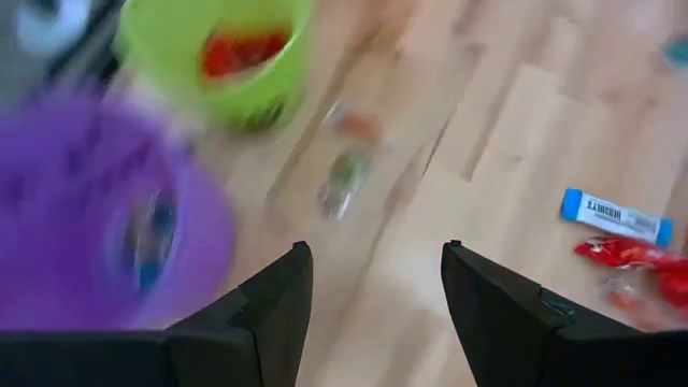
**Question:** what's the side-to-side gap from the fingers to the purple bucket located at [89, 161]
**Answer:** 23.1 centimetres to the left, roughly.

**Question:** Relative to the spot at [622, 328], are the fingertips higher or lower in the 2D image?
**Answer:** In the 2D image, the fingertips appear higher than the spot at [622, 328].

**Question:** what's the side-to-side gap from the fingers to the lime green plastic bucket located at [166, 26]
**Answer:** 17.4 centimetres to the left, roughly.

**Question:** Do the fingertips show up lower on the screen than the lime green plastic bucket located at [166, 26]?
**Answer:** Yes.

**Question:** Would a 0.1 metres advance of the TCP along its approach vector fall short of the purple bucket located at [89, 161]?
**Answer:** yes

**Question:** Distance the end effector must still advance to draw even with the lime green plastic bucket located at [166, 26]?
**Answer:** Estimated 24.6 centimetres.

